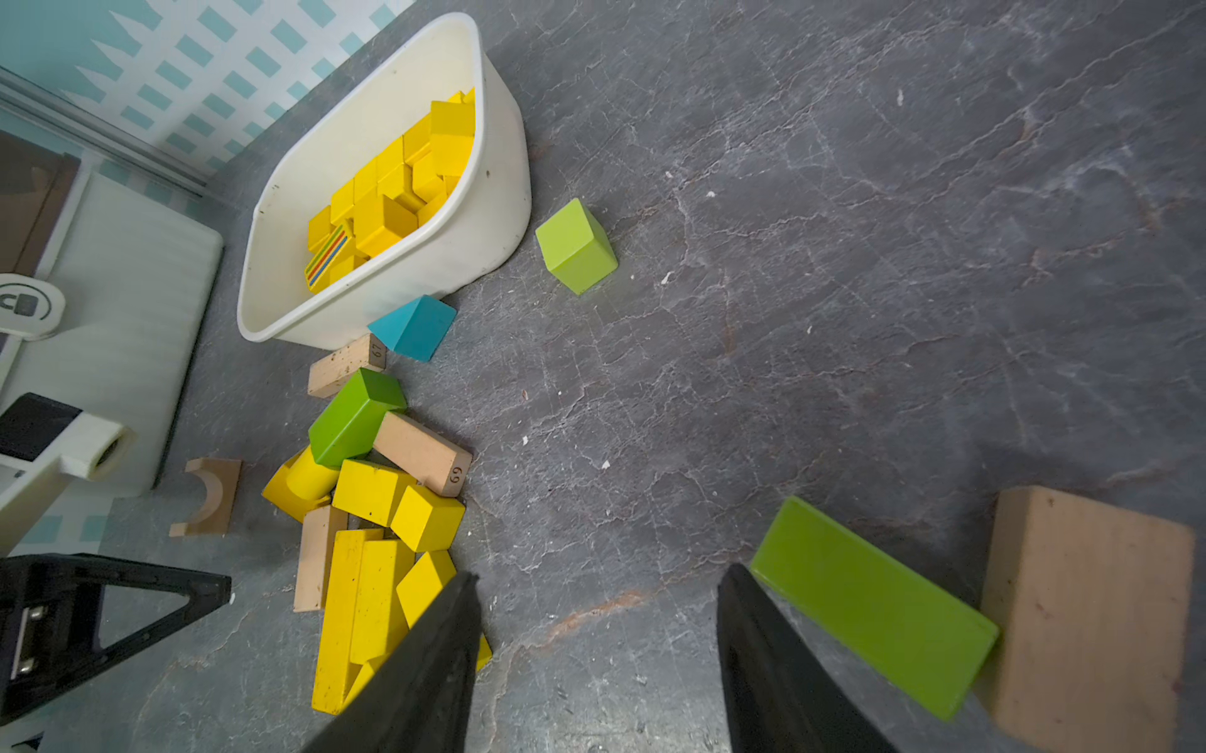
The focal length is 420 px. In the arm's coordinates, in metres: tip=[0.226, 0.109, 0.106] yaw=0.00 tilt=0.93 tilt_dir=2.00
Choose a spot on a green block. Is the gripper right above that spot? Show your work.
Green block: at (898, 620)
Spot straight below the gripper: (710, 573)
Offset right in the picture ≈ 0.061 m
Offset up in the picture ≈ -0.007 m
Picture right, in the arm's axes = (cos(yaw), sin(yaw)) = (cos(0.00), sin(0.00)) = (1.000, 0.000)
Picture up, in the arm's axes = (-sin(yaw), cos(yaw)) = (0.000, 1.000)
Move = offset right × picture right + offset up × picture up = 0.061 × (1.000, 0.000) + (-0.007) × (0.000, 1.000) = (0.061, -0.007) m
New position = tip + move = (0.226, 0.109) + (0.061, -0.007) = (0.287, 0.102) m
Length of the move = √(0.061² + (-0.007)²) = 0.061 m
Lined up (within 0.02 m)? 0.061 ≥ 0.02, so no
